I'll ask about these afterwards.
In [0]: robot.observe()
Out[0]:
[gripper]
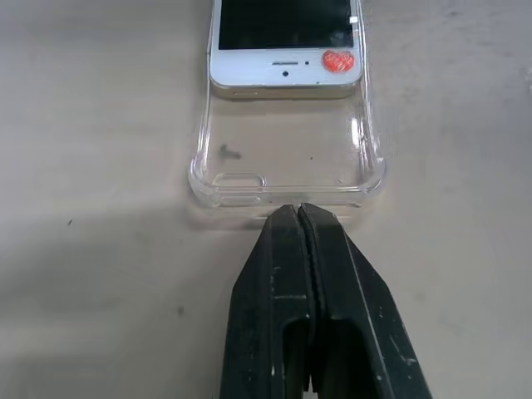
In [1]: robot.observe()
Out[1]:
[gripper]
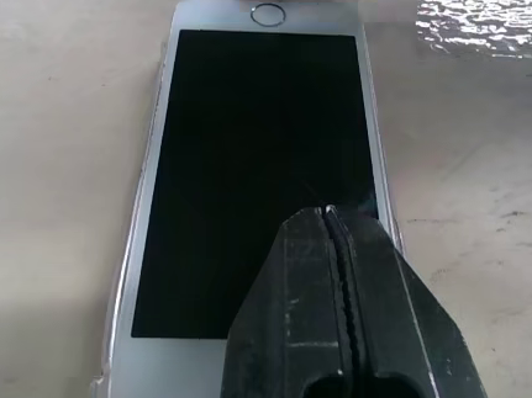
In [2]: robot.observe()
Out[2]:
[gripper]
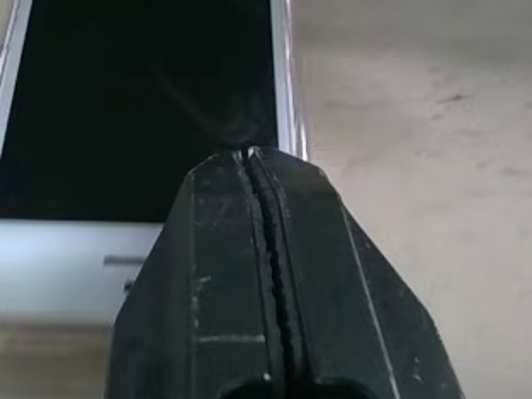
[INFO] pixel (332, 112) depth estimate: 14 centimetres
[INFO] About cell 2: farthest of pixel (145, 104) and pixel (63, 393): pixel (145, 104)
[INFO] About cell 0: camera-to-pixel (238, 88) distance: 12 centimetres
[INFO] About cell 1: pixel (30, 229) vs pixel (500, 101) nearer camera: pixel (30, 229)
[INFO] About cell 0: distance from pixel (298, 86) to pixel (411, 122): 4 centimetres
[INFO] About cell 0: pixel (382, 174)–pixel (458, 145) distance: 3 centimetres
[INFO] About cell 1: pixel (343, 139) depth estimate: 13 centimetres
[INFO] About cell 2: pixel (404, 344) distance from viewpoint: 6 centimetres
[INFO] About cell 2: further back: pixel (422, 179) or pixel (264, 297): pixel (422, 179)
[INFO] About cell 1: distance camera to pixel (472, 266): 11 centimetres
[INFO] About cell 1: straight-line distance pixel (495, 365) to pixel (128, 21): 15 centimetres
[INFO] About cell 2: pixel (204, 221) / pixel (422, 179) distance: 7 centimetres
